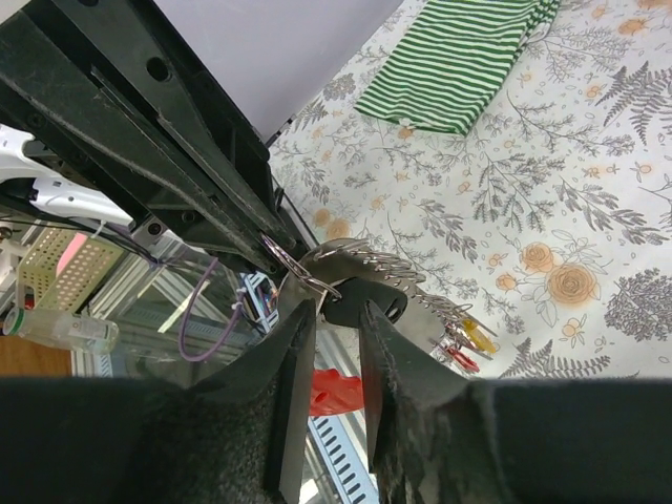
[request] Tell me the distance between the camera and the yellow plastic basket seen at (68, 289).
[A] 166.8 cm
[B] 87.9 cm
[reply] [B] 87.9 cm
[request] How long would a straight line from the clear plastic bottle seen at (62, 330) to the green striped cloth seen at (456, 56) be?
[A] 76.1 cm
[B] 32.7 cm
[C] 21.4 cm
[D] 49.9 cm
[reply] [A] 76.1 cm
